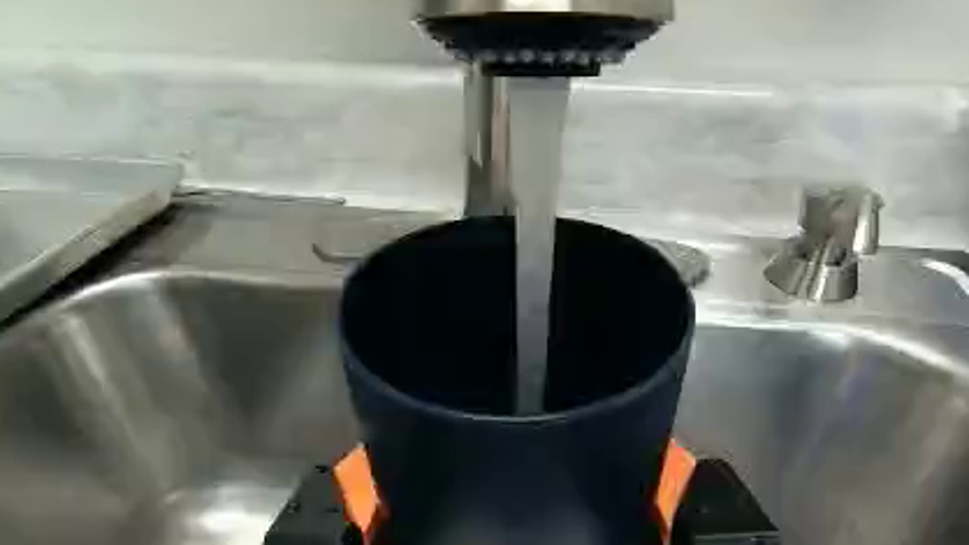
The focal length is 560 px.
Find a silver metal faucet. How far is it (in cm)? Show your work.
Position in the image: (812, 270)
Edge pixels: (803, 298), (853, 186)
Span in the image = sqrt((853 - 803)^2 + (298 - 186)^2) = 123 px
Physical span: about 6.7 cm
Distance from the camera = focal length * physical span / span in the image = 560 * 6.7 / 123 = 30.5 cm
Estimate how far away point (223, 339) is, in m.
0.371
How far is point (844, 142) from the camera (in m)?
0.374
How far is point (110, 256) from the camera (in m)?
0.366
